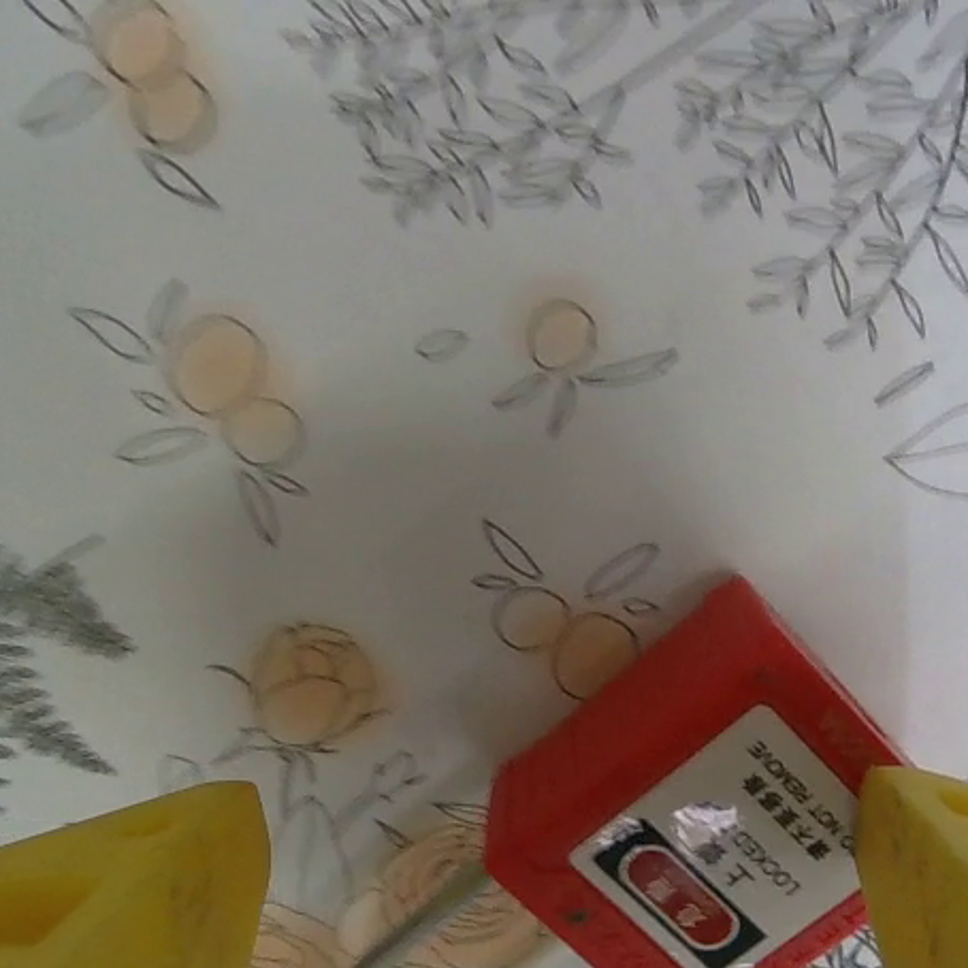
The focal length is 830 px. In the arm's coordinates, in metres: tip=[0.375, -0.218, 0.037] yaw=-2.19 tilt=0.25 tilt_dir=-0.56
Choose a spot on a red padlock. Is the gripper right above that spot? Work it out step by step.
Red padlock: pixel (704, 834)
Where the gripper would land: (556, 807)
Error right in the picture ≈ 0.017 m
Error up in the picture ≈ -0.004 m
Picture right, in the arm's axes = (cos(yaw), sin(yaw)) = (cos(-2.19), sin(-2.19)) = (-0.580, -0.814)
Picture up, in the arm's axes = (-sin(yaw), cos(yaw)) = (0.814, -0.580)
Move = error right * picture right + error up * picture up = 0.017 * (-0.580, -0.814) + (-0.004) * (0.814, -0.580) = (-0.013, -0.012) m
Goal = tip + move = (0.375, -0.218) + (-0.013, -0.012) = (0.362, -0.230) m
Distance to move = sqrt((-0.013)^2 + (-0.012)^2) = 0.018 m
Lined up (within 0.02 m)? 0.018 < 0.02, so yes
